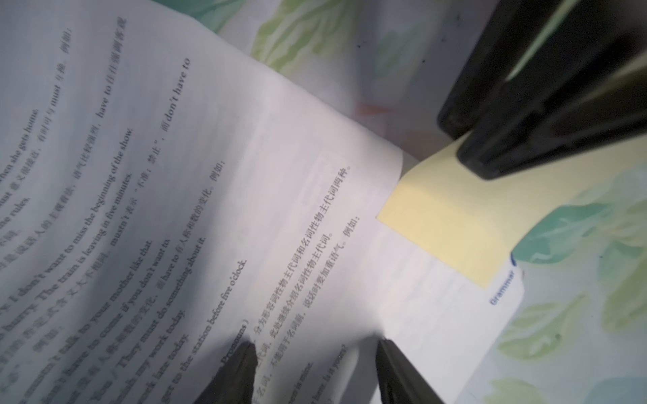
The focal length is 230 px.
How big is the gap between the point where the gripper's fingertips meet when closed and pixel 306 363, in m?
0.01

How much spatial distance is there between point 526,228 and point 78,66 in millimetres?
197

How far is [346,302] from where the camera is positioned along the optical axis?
0.311 feet

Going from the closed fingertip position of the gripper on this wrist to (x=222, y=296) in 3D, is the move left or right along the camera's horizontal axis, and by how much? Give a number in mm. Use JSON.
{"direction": "left", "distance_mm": 40}

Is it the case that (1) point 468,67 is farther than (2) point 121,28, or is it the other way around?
(2) point 121,28

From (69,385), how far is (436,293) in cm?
15.5

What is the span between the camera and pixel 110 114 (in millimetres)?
96

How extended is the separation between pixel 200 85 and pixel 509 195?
0.436 ft

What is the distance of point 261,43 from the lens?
9.5 centimetres

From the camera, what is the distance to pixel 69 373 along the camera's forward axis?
92mm

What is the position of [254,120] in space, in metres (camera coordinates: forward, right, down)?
(0.095, -0.027, -0.036)

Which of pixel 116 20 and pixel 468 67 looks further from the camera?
pixel 116 20

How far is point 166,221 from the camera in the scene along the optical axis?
9.6cm

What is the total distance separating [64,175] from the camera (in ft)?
0.32

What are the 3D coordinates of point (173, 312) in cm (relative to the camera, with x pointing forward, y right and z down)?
(9.5, -6.1, 4.0)

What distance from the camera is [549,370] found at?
0.10 meters

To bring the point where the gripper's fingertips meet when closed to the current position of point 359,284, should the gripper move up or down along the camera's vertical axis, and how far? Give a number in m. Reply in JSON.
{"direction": "up", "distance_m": 0.022}

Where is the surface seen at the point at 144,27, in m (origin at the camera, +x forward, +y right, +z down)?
(0.095, -0.072, -0.072)

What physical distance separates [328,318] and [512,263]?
0.08 m

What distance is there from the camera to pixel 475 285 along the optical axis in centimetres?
9.6

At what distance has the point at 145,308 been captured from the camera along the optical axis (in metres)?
0.10

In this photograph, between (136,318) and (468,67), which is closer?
(468,67)

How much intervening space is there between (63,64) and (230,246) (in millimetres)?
101

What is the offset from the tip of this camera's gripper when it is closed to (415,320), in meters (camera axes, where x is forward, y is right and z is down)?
(0.000, 0.041, -0.008)

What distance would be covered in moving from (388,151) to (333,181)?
0.03m
